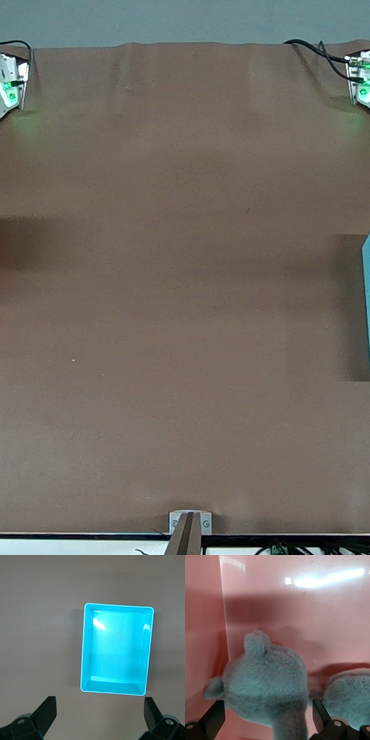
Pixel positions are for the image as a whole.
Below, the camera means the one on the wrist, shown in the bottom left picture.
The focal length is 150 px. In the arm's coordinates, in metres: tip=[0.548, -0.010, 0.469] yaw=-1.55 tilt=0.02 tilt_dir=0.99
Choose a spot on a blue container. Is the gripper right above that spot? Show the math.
Blue container: pixel (86, 648)
Spot straight below the gripper: (109, 655)
Error right in the picture: about -0.088 m
Error up in the picture: about 0.037 m
Picture right, in the arm's axes = (cos(yaw), sin(yaw)) = (cos(-1.55), sin(-1.55)) = (0.021, -1.000)
Picture up, in the arm's axes = (-sin(yaw), cos(yaw)) = (1.000, 0.021)
Move = error right * picture right + error up * picture up = -0.088 * (0.021, -1.000) + 0.037 * (1.000, 0.021) = (0.035, 0.089) m
Target = tip + move = (0.548, -0.010) + (0.035, 0.089) = (0.583, 0.079) m
Length of the move = sqrt(0.035^2 + 0.089^2) = 0.096 m
Lined up (within 0.02 m)? 0.096 >= 0.02, so no
